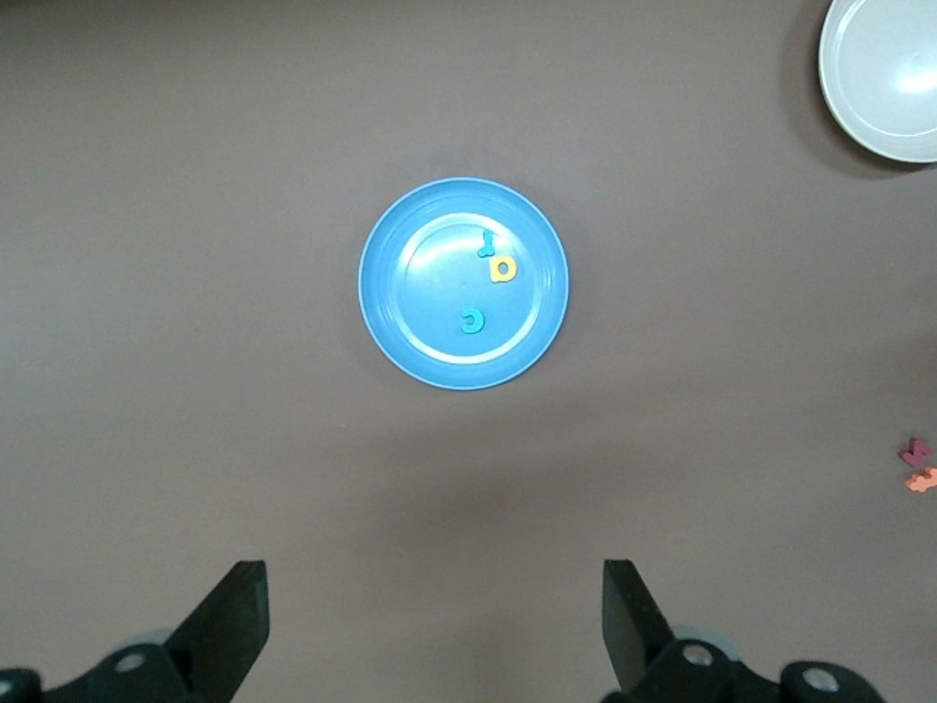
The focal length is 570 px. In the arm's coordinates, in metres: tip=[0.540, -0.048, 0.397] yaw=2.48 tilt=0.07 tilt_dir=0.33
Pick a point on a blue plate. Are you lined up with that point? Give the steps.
Blue plate: at (463, 274)
Going straight down, the gripper lands at: (479, 361)
Gap right in the picture ~ -0.015 m
Gap up in the picture ~ 0.083 m
Picture right, in the arm's axes = (cos(yaw), sin(yaw)) = (cos(2.48), sin(2.48)) = (-0.789, 0.614)
Picture up, in the arm's axes = (-sin(yaw), cos(yaw)) = (-0.614, -0.789)
Move = gap right * picture right + gap up * picture up = -0.015 * (-0.789, 0.614) + 0.083 * (-0.614, -0.789) = (-0.039, -0.075) m
Goal = tip + move = (0.540, -0.048) + (-0.039, -0.075) = (0.501, -0.123) m
Length of the move = sqrt((-0.039)**2 + (-0.075)**2) = 0.085 m
Lined up (within 0.02 m)? 0.085 >= 0.02, so no
